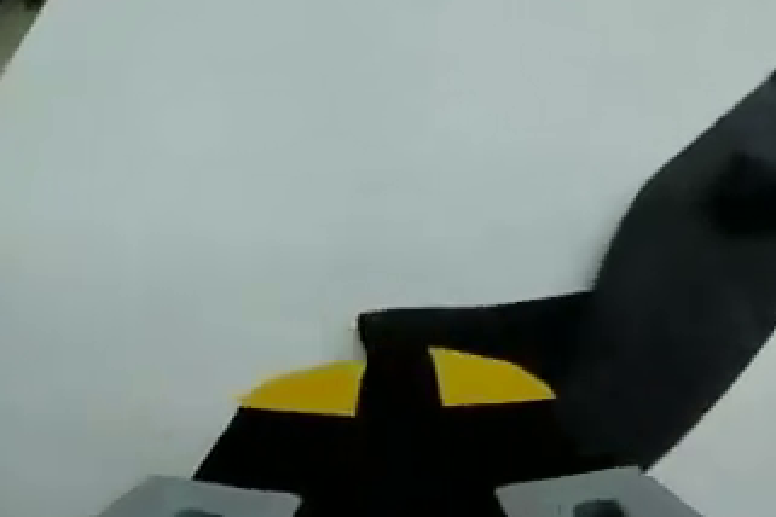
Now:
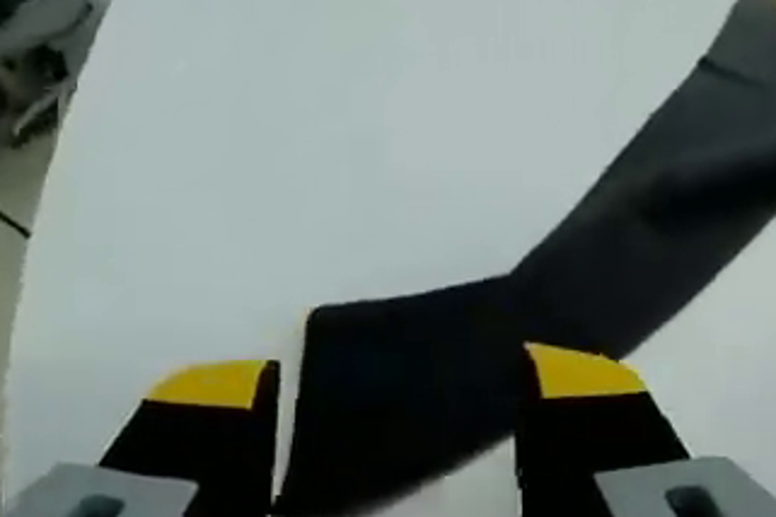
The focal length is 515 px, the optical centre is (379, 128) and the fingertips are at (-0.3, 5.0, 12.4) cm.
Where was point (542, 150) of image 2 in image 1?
[600, 120]
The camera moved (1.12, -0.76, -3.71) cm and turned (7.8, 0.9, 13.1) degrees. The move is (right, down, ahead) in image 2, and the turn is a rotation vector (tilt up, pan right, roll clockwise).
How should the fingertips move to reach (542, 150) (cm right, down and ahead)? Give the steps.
Same point in image 1: (600, 120)
Lens distortion: too large to triangulate
Depth by eye: about 23.7 cm
Right of the camera: about 7.8 cm
Down from the camera: about 1.1 cm
Offset = (right, down, depth) - fingertips = (7.8, 1.1, 23.7) - (-0.3, 5.0, 12.4) = (8.1, -3.9, 11.3) cm
If I closed now, would that point be between the fingertips? no
